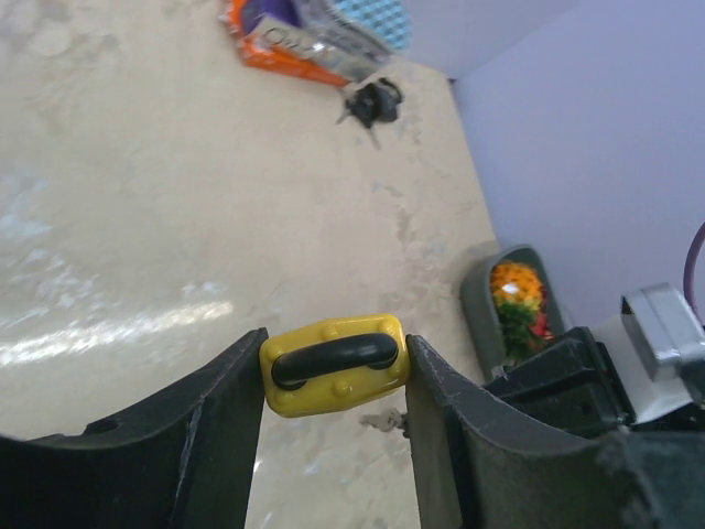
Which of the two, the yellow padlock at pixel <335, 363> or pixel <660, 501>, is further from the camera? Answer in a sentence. I think the yellow padlock at pixel <335, 363>.
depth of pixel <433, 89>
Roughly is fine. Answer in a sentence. That's 836 mm.
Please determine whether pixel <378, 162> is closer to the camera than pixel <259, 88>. No
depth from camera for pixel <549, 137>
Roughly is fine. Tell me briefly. Maybe 828 mm.
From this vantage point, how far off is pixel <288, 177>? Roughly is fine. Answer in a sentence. The depth is 520 mm.
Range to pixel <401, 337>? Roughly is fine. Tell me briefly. 131 mm from the camera.
